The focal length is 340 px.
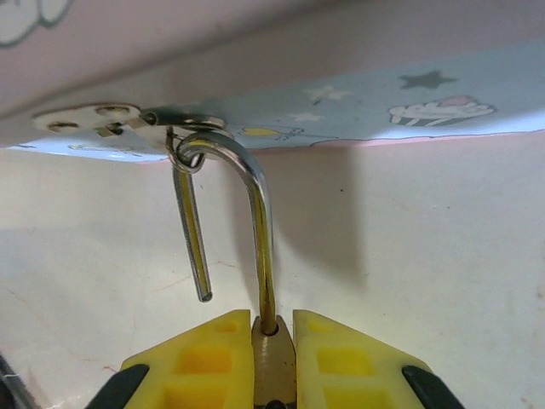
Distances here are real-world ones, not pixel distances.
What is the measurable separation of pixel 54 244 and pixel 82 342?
6.1cm

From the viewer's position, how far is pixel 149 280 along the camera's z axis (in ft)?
0.488

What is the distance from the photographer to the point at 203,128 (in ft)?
0.230

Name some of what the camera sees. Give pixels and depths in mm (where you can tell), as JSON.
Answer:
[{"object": "counter", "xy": [409, 256], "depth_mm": 87}, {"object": "padlock", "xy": [266, 282], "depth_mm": 79}, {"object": "metal hasp", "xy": [94, 115]}]

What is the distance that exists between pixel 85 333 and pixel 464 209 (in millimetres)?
192

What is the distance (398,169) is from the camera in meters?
0.088

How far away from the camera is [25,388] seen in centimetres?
22.8

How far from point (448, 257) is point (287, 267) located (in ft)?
0.155

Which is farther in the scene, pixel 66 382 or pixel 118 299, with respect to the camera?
pixel 66 382

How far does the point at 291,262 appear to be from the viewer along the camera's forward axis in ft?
0.353

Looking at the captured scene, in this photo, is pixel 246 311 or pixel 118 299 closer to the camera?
pixel 246 311

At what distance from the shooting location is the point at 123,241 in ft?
0.522

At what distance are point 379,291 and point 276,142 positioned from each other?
0.051m

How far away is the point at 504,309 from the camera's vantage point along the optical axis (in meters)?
0.076

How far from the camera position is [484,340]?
78 mm

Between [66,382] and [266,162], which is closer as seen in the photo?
[266,162]

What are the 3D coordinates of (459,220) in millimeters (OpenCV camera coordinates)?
(46, 4, 81)

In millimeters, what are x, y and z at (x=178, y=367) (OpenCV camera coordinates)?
(-18, 31, 64)
